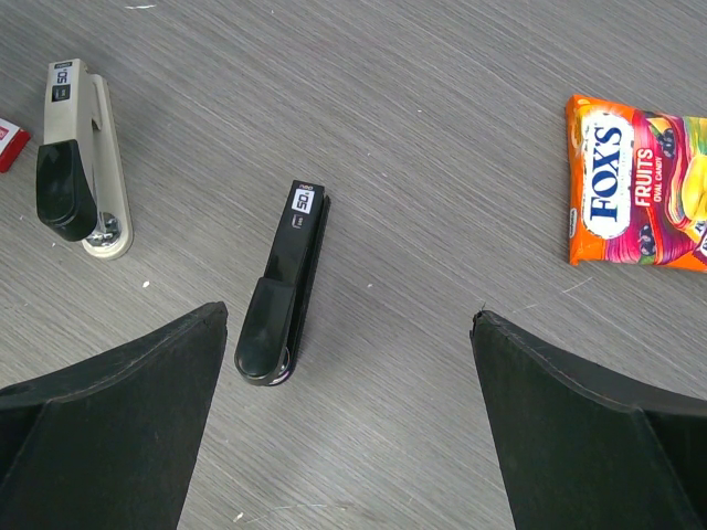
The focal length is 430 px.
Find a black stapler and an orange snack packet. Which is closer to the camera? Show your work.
Black stapler: pixel (271, 334), depth ≈ 26.8 cm
Orange snack packet: pixel (636, 160), depth ≈ 32.7 cm
Comparison: 26.8 < 32.7
Closer: black stapler
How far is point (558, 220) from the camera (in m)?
0.351
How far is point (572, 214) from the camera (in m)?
0.335
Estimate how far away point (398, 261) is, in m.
0.342
